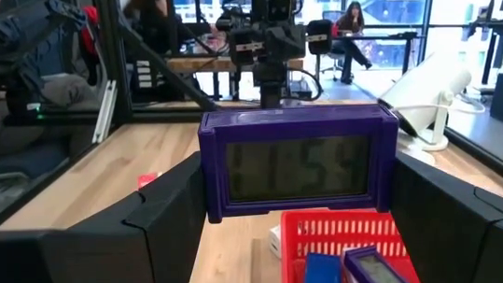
**Question:** Is the purple digital clock narrow enough to be grasped by fingers that can open only to 2 centimetres?
A. No
B. Yes
**Answer:** A

**Question:** To get to the purple digital clock, does the red basket at (x=324, y=231) need to travel up or down in the frame?
A. down
B. up
**Answer:** B

**Question:** which direction in depth does the purple digital clock travel to get to the red basket at (x=324, y=231): farther from the camera or closer to it?
A. closer
B. farther
**Answer:** B

